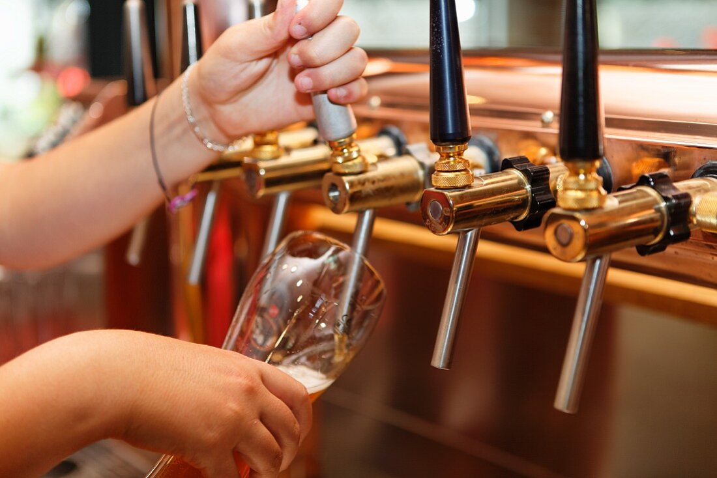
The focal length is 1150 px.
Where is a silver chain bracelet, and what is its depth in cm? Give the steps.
Location: (193, 120)
Edges: (182, 78), (220, 152)
Size in pixels = √((220 − 182)² + (152 − 78)²) = 83 px
Real size ≈ 5.8 cm
Depth = focal length × real size / size in pixels = 1150 × 5.8 / 83 = 80.4 cm
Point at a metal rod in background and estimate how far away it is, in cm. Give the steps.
Location: (581, 335)
Edges: (564, 411), (600, 256)
Size in pixels = √((600 − 564)² + (411 − 256)²) = 159 px
Real size ≈ 8.5 cm
Depth = focal length × real size / size in pixels = 1150 × 8.5 / 159 = 61.5 cm
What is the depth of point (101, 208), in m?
0.89
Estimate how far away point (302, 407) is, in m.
0.64
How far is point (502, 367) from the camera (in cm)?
86.5
